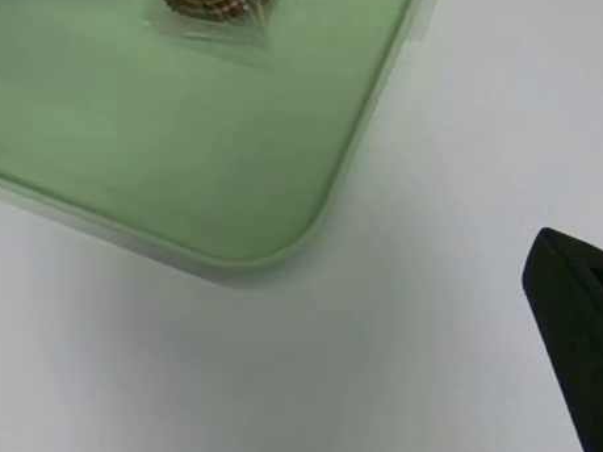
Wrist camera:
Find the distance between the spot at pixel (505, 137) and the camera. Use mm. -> ~324 mm
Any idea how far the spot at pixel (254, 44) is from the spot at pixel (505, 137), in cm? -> ~10.0 cm
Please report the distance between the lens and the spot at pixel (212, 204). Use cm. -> ~32.6 cm
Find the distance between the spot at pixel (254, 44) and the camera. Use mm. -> ~345 mm
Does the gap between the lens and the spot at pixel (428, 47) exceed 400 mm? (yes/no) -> no
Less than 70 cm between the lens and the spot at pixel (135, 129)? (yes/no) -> yes
